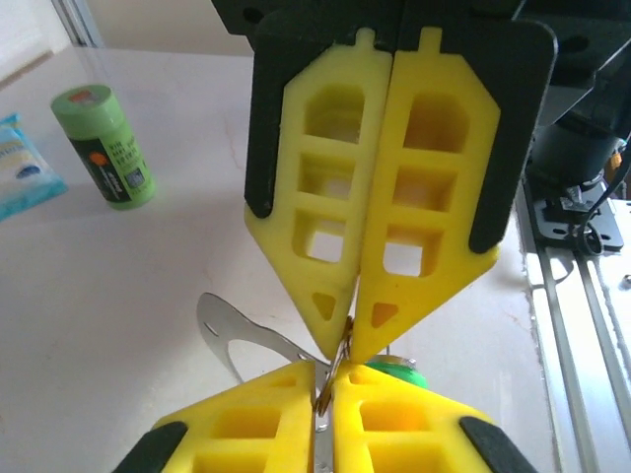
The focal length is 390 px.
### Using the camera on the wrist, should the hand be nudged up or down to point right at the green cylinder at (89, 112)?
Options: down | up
up

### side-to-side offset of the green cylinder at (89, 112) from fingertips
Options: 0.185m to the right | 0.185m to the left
0.185m to the left

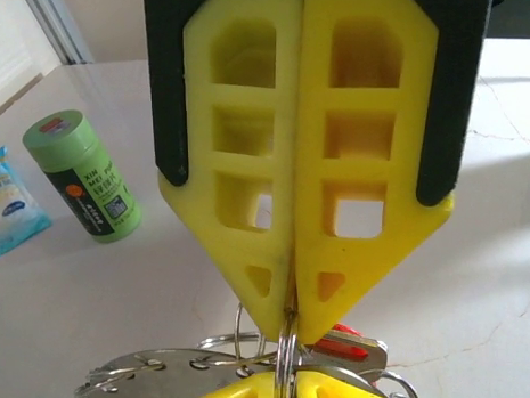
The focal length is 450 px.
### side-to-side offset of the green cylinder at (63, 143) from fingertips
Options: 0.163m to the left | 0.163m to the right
0.163m to the left

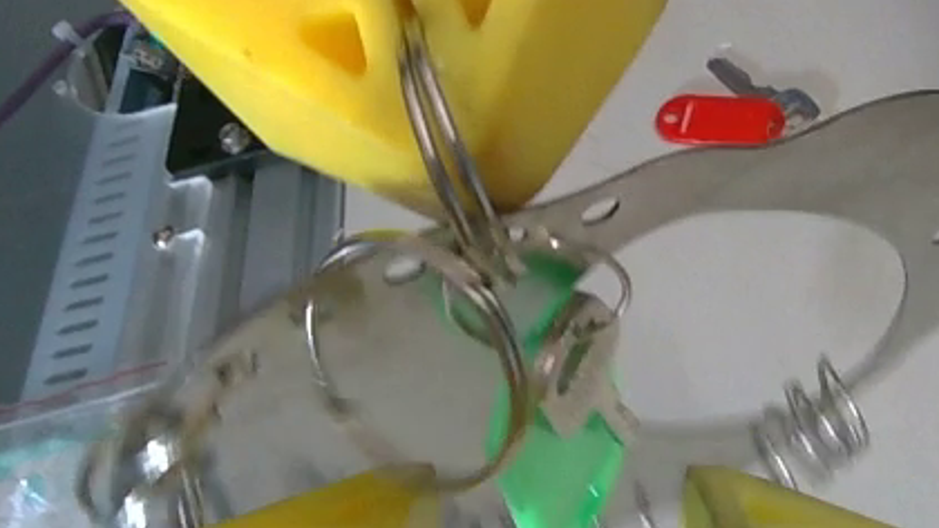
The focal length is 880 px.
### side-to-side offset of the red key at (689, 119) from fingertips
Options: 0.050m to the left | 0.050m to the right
0.050m to the right

